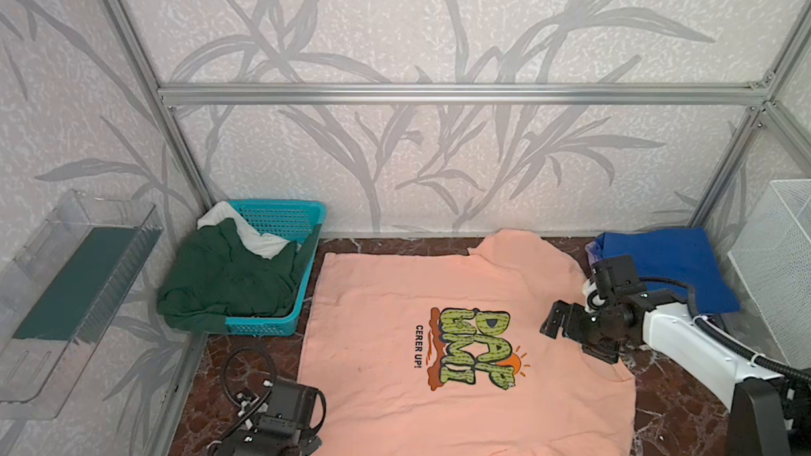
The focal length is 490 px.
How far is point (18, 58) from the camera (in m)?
0.675
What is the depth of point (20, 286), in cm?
67.5
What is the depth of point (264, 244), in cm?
121.0
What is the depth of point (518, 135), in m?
1.078
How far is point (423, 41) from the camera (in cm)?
91.6
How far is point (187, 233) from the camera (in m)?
1.115
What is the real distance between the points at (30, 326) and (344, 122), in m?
0.653
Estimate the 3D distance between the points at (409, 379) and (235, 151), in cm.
63.5
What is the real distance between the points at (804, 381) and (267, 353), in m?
0.897
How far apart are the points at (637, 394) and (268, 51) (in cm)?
96.8
